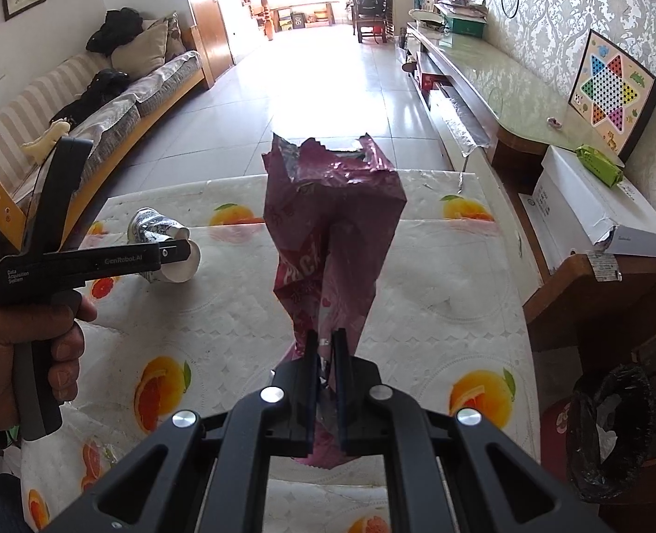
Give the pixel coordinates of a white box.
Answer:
(584, 207)

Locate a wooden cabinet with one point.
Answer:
(598, 290)

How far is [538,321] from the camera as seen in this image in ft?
1.334

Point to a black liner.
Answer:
(607, 430)

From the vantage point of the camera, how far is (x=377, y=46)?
2.177 meters

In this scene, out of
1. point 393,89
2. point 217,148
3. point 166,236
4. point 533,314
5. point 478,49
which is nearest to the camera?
point 166,236

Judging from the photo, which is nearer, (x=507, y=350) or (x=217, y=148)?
(x=507, y=350)

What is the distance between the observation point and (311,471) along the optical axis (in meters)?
0.152

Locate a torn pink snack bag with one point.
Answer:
[333, 216]

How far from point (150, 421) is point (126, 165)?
5.526 ft

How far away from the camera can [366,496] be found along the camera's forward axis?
138 millimetres

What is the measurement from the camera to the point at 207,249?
0.267 m

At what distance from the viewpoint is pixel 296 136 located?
1196mm

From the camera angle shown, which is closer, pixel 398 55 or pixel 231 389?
pixel 231 389

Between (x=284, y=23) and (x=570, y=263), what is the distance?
4.884m

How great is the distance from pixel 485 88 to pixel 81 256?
0.850 meters

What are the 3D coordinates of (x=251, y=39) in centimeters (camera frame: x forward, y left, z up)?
(248.0, 88.4, 265.7)

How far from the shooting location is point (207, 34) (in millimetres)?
1615

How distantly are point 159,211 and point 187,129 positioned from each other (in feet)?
4.817

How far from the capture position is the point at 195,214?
0.980ft

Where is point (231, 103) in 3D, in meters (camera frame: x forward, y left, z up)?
(1.561, 0.619, 1.057)
